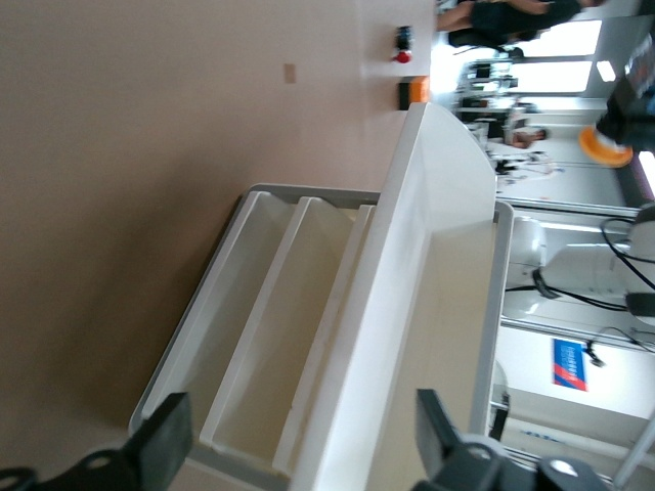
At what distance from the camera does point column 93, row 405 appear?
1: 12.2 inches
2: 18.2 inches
1
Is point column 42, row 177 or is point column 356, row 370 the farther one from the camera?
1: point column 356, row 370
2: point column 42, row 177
2
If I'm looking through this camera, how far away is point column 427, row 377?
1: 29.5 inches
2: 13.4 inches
2
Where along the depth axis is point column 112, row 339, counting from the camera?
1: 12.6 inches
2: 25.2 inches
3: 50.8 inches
1
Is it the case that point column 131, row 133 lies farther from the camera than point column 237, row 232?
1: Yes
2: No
2
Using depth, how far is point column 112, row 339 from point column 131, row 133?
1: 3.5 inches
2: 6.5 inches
2
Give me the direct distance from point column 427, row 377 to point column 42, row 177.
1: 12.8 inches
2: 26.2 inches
1
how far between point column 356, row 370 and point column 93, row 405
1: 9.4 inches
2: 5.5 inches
1
